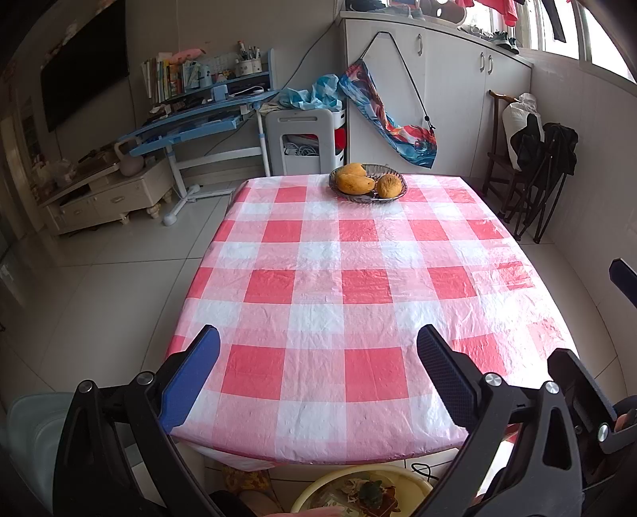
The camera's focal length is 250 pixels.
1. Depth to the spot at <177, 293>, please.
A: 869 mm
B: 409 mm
A
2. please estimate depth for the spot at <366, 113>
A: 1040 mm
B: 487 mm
A
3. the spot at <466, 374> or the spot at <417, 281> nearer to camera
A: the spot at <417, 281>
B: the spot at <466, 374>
B
